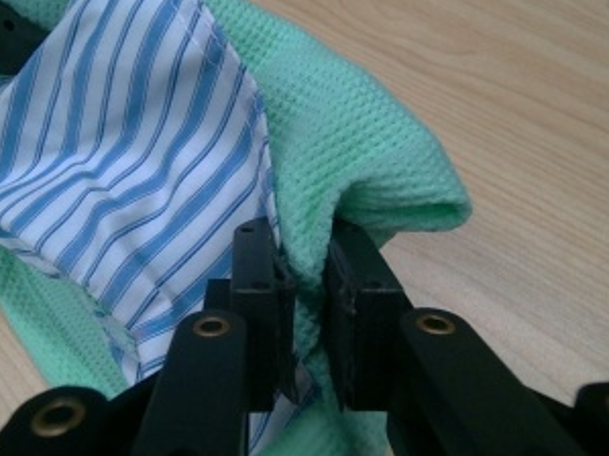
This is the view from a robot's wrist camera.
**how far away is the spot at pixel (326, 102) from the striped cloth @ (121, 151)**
0.061 m.

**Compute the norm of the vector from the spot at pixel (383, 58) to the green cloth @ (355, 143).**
0.128 m.

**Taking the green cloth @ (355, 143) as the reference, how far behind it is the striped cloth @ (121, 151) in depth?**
0.029 m.

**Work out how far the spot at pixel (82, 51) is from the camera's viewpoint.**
0.119 m.

